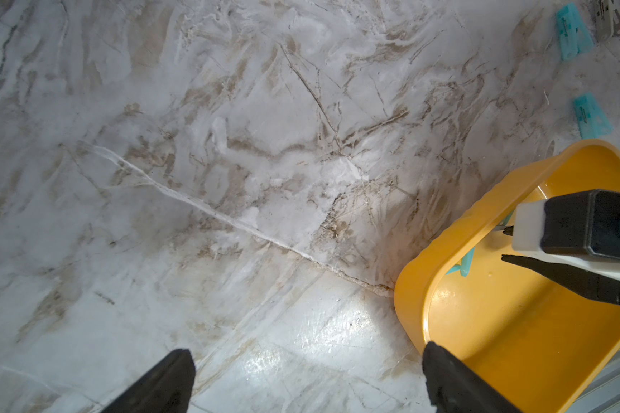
Ignoring sideways offset, the teal clothespin seen at (593,121) is ahead of the fingertips along the approach axis by 0.241 metres.
Before approaching the teal clothespin seen at (593,121), the arm must first move 0.334 metres right and 0.060 metres up.
